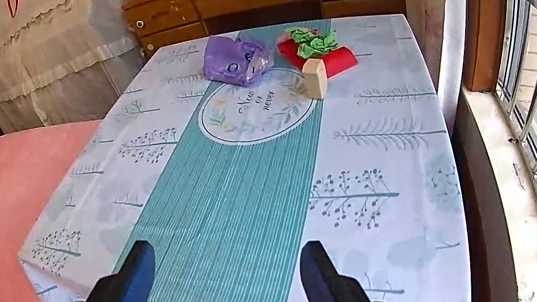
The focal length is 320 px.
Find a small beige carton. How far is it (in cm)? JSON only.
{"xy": [314, 79], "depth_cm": 44.7}
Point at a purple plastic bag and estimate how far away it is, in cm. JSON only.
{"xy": [234, 59], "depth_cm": 57.9}
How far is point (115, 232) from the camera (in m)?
0.427
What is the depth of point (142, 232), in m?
0.412
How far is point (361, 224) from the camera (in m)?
0.318
